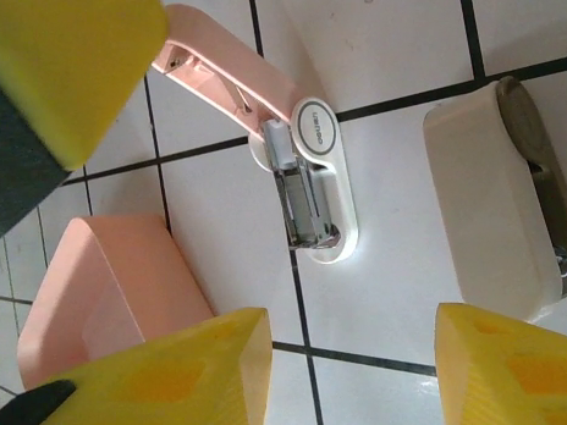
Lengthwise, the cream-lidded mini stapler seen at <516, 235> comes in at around 5.9 centimetres.
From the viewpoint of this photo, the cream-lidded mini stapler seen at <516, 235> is 11.7 centimetres away.
